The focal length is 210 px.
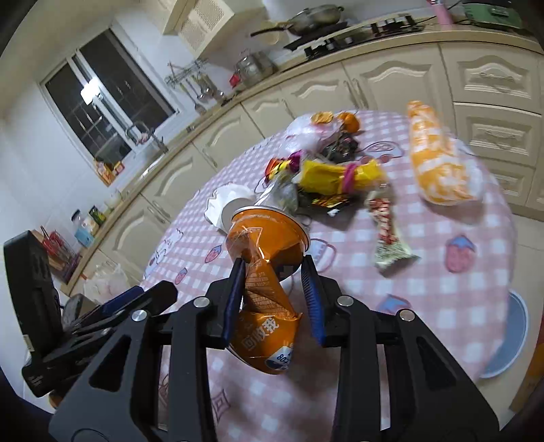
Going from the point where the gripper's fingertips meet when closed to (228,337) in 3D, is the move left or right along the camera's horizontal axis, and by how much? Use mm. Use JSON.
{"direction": "left", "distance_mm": 18}

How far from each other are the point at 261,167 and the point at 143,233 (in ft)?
3.272

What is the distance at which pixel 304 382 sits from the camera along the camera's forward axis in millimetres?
106

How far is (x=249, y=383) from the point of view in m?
0.122

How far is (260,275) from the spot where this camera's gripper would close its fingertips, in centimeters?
3.1

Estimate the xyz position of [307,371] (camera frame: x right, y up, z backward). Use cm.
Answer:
(2.3, -11.2, -11.2)

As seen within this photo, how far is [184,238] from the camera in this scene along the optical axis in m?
0.360

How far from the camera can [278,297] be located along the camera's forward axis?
96 millimetres

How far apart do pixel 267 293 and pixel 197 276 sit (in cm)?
19.1

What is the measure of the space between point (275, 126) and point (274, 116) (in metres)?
0.082

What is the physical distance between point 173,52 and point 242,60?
73.2 centimetres

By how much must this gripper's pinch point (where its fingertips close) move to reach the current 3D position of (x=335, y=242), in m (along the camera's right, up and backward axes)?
(0.054, 0.007, -0.052)

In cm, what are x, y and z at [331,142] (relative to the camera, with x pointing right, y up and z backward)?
(8.0, 9.2, -27.3)

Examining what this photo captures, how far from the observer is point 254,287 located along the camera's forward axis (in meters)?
0.100

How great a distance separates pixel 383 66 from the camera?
1.800 feet

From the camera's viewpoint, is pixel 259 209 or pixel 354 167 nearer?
pixel 259 209

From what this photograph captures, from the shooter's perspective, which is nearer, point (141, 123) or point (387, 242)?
point (387, 242)

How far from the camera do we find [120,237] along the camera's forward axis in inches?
37.59

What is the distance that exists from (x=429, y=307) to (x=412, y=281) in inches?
0.94

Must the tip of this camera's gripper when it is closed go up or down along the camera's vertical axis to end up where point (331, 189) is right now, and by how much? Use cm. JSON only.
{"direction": "up", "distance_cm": 5.5}

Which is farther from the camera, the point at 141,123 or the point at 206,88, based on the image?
the point at 206,88

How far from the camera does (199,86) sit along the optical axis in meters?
1.570

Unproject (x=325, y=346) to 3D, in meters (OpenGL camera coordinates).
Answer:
(0.020, -0.052, -0.066)

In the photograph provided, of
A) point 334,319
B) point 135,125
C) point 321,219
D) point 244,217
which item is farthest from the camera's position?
point 135,125

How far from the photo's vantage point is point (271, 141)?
1.503 ft

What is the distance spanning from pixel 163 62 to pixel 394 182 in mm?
2039

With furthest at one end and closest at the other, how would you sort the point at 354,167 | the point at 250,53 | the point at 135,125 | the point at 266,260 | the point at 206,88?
the point at 206,88 > the point at 135,125 > the point at 250,53 > the point at 354,167 > the point at 266,260
